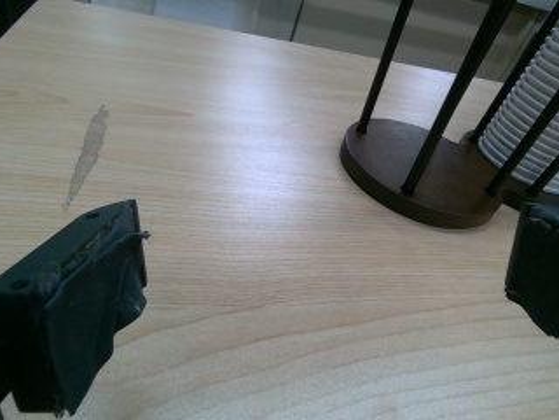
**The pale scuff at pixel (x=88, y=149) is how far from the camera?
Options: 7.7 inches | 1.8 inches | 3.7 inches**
7.7 inches

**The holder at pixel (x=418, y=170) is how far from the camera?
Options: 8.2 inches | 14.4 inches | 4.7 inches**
8.2 inches

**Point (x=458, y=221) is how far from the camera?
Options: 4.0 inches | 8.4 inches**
8.4 inches

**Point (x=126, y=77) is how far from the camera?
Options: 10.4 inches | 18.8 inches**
10.4 inches

